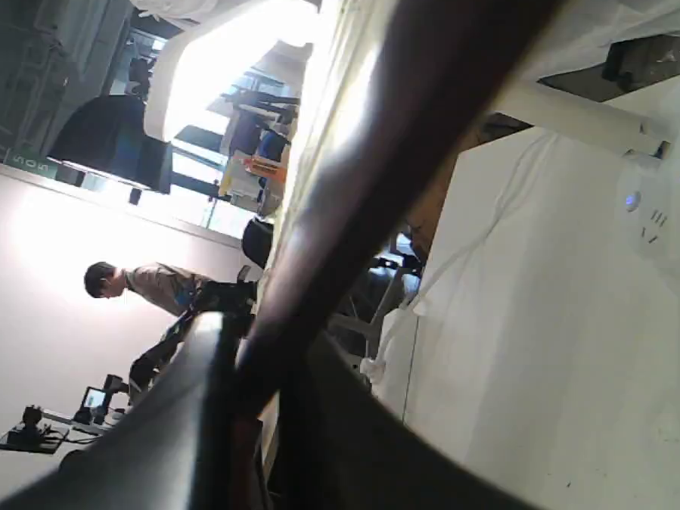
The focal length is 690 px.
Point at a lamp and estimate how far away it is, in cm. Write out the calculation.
Pixel: (104, 147)
Edge pixels: (66, 122), (170, 152)
Span in pixels = √((170 − 66)² + (152 − 122)²) = 108 px
True span ≈ 62.9 cm
Distance = focal length × true span / span in pixels = 690 × 62.9 / 108 = 401.9 cm
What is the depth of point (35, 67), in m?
5.151
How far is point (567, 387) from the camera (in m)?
0.568
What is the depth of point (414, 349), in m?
0.929
